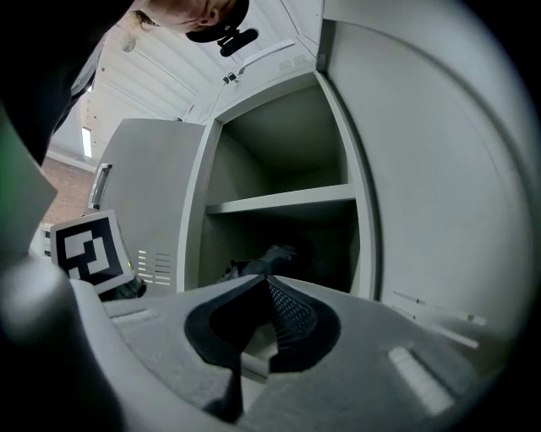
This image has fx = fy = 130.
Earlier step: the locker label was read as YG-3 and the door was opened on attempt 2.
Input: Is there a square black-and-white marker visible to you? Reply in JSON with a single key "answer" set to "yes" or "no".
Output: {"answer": "yes"}
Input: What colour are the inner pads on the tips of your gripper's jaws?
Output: The inner pads on the jaw tips are black.
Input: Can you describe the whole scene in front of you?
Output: I'm looking into an open grey cabinet with an upper and a lower compartment, and its doors are swung open to either side. The upper compartment looks empty, while something dark sits in the shadowy lower one. My gripper's jaws are in the foreground, and part of a person wearing something dark on their head is visible at the top.
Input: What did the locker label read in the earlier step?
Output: The locker label read YG-3.
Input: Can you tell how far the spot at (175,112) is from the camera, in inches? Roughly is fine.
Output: 55
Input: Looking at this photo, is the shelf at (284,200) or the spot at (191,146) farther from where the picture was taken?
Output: spot at (191,146)
